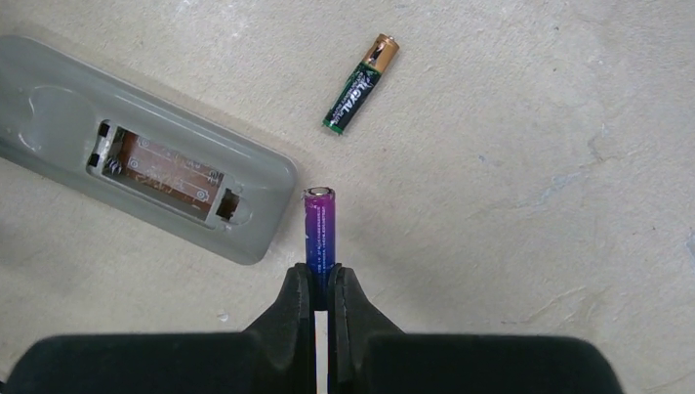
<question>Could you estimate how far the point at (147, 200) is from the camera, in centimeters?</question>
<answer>16.6cm</answer>
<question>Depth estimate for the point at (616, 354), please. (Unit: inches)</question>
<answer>8.2in</answer>
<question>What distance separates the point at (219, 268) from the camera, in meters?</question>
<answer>0.195m</answer>
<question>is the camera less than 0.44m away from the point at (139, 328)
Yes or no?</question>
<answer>yes</answer>
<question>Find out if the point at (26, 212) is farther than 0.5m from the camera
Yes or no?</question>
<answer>no</answer>
